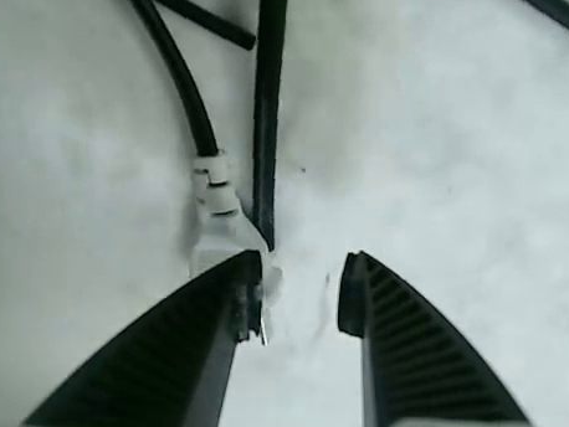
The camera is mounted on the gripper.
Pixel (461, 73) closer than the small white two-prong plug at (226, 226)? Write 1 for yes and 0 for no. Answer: 1
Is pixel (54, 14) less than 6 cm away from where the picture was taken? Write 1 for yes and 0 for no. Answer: 0
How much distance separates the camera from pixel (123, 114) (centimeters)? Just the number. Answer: 12.8
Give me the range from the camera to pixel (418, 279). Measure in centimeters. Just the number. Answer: 14.9
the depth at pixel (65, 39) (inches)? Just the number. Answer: 4.7
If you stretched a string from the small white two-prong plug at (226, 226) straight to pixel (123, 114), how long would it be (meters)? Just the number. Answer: 0.037
